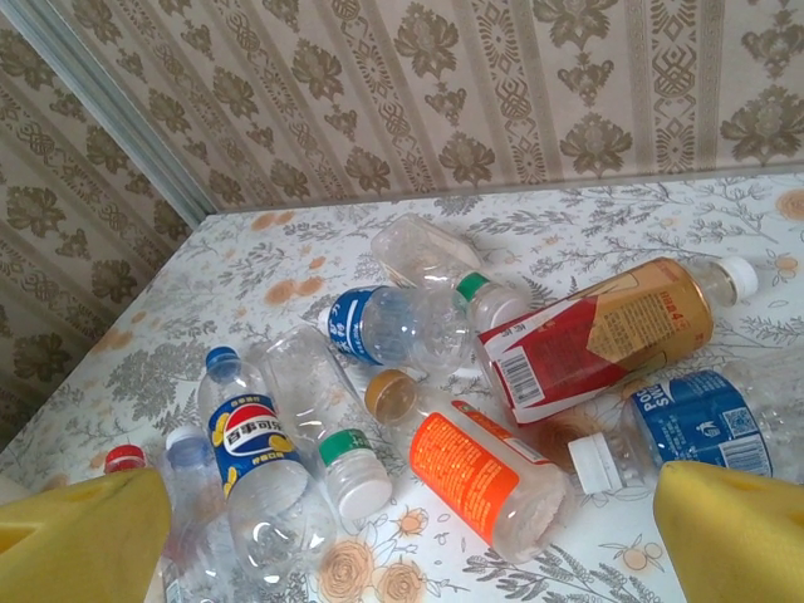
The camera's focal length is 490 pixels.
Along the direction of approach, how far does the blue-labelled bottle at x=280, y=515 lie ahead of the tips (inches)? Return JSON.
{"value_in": 6.1}
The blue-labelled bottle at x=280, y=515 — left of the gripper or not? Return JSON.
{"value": true}
